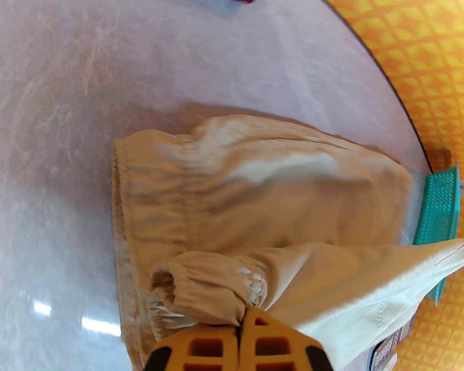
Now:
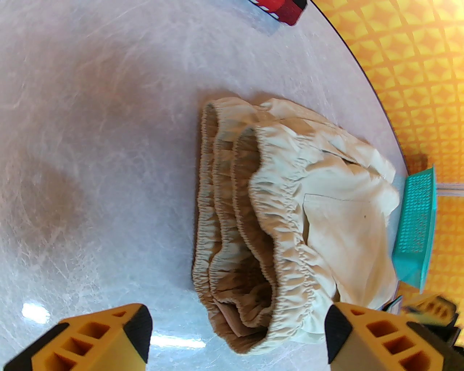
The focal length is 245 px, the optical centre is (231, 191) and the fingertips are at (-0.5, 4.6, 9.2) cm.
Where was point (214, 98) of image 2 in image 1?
[121, 121]
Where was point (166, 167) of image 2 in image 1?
[66, 214]
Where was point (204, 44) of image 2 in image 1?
[113, 53]
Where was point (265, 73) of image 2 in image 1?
[205, 70]
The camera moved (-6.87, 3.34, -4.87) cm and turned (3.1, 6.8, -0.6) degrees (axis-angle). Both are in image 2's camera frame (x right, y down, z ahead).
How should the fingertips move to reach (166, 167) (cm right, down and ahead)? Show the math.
In image 1: (66, 214)
Lens distortion: too large to triangulate
Depth ≈ 15.2 cm
Right of the camera ≈ -4.2 cm
Down from the camera ≈ -1.5 cm
Offset = (right, down, depth) − fingertips = (-4.2, -1.5, 15.2) − (-0.5, 4.6, 9.2) = (-3.7, -6.1, 6.0) cm
Would closing now pinch that exact spot? no
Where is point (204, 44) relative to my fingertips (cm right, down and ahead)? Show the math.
In image 1: (113, 53)
Lens distortion: too large to triangulate
Depth ≈ 16.6 cm
Right of the camera ≈ -2.2 cm
Down from the camera ≈ -11.8 cm
Offset = (right, down, depth) − fingertips = (-2.2, -11.8, 16.6) − (-0.5, 4.6, 9.2) = (-1.7, -16.4, 7.4) cm
Would closing now pinch that exact spot? no
